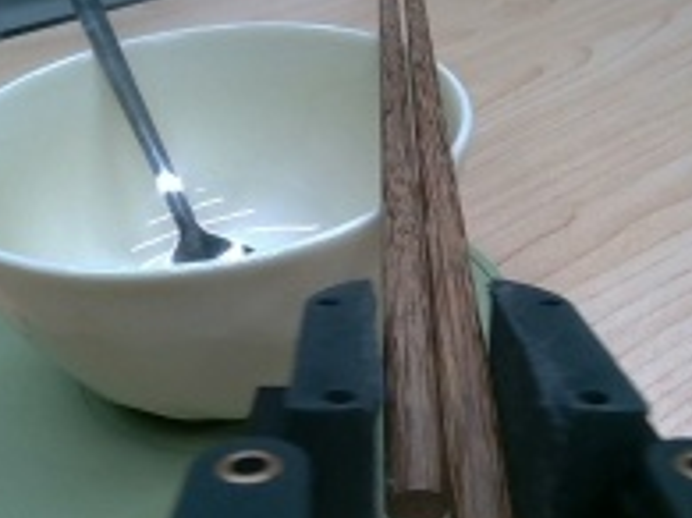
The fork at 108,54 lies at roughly 0.211 metres from the camera.
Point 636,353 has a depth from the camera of 0.205 metres.
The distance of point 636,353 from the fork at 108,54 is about 0.164 metres.
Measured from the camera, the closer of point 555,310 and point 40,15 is point 555,310.
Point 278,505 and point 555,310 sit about 0.043 metres from each other.
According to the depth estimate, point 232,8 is 0.457 metres from the camera.
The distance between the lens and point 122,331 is 0.139 metres.
